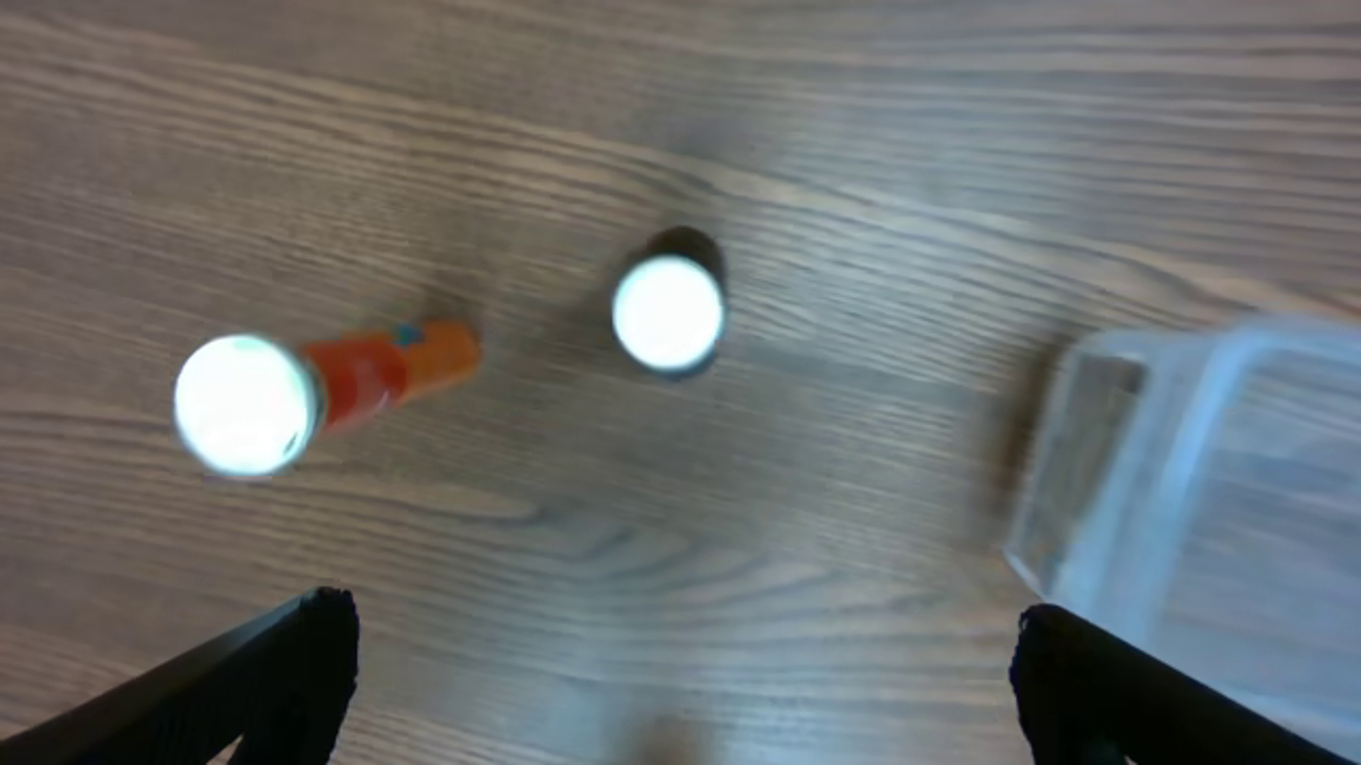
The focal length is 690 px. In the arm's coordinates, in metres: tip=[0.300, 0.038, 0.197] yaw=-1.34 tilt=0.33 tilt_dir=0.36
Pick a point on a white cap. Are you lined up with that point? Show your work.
White cap: pixel (247, 413)
Spot straight below the gripper: (703, 401)
Error right in the picture ~ -0.109 m
Error up in the picture ~ 0.016 m
Picture right, in the arm's axes = (cos(yaw), sin(yaw)) = (cos(-1.34), sin(-1.34)) = (0.229, -0.973)
Picture up, in the arm's axes = (-sin(yaw), cos(yaw)) = (0.973, 0.229)
Move = error right * picture right + error up * picture up = -0.109 * (0.229, -0.973) + 0.016 * (0.973, 0.229) = (-0.009, 0.110) m
Goal = tip + move = (0.300, 0.038) + (-0.009, 0.110) = (0.291, 0.148) m
Distance to move = sqrt((-0.009)**2 + 0.110**2) = 0.110 m
Lined up (within 0.02 m)? 0.110 >= 0.02, so no
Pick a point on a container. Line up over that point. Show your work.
Container: pixel (1198, 415)
Spot straight below the gripper: (703, 401)
Error right in the picture ~ 0.141 m
Error up in the picture ~ 0.014 m, ignoring height (the point only appears below the landing spot because of the viewpoint)
Picture right, in the arm's axes = (cos(yaw), sin(yaw)) = (cos(-1.34), sin(-1.34)) = (0.229, -0.973)
Picture up, in the arm's axes = (-sin(yaw), cos(yaw)) = (0.973, 0.229)
Move = error right * picture right + error up * picture up = 0.141 * (0.229, -0.973) + 0.014 * (0.973, 0.229) = (0.046, -0.134) m
Goal = tip + move = (0.300, 0.038) + (0.046, -0.134) = (0.346, -0.096) m
Distance to move = sqrt(0.046**2 + (-0.134)**2) = 0.142 m
Lined up already (within 0.02 m)? 0.142 >= 0.02, so no
